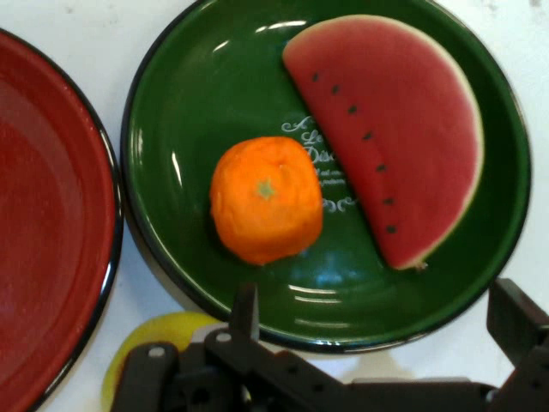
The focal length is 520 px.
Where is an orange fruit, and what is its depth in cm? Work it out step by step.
Position in the image: (266, 195)
Edges: (248, 140), (282, 256)
Apparent size = sqrt((282 - 248)^2 + (256 - 140)^2) = 121 px
Real size: about 6.3 cm
Depth = focal length * real size / apparent size = 520 * 6.3 / 121 = 27.1 cm
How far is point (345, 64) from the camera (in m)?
0.30
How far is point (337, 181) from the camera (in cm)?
30.6
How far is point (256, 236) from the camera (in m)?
0.25
